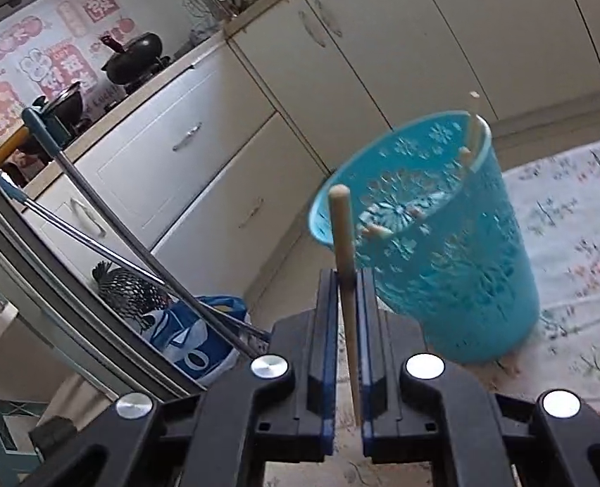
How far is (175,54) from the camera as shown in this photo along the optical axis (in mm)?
1782

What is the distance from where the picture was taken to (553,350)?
27.3 cm

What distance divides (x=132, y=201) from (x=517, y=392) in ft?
3.80

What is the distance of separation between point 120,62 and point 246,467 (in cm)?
168.5

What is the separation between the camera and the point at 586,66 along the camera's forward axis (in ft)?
3.05

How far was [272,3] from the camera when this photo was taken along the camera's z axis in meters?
1.28

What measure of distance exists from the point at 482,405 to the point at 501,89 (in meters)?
1.30

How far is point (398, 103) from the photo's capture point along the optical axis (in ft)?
4.47

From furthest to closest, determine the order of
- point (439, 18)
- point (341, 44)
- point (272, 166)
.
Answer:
1. point (272, 166)
2. point (341, 44)
3. point (439, 18)

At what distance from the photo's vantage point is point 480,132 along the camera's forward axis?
0.25 metres

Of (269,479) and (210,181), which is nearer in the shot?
(269,479)

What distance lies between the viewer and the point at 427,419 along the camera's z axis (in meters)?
0.07

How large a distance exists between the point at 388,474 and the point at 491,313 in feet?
0.47

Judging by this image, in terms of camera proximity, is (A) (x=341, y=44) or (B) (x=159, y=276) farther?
(A) (x=341, y=44)

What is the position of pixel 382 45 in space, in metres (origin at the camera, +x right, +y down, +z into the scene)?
(0.249, -0.607, 1.218)

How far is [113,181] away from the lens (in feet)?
3.82

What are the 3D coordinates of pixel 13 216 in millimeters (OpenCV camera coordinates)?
(-430, -22, 547)

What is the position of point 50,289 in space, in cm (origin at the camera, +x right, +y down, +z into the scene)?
(-38.4, 8.3, 58.6)

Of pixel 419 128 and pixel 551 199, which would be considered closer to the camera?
pixel 419 128

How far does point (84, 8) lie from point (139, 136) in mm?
952

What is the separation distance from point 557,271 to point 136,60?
1.57m

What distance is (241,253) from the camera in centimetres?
145.4

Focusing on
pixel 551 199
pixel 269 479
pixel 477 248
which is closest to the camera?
pixel 477 248
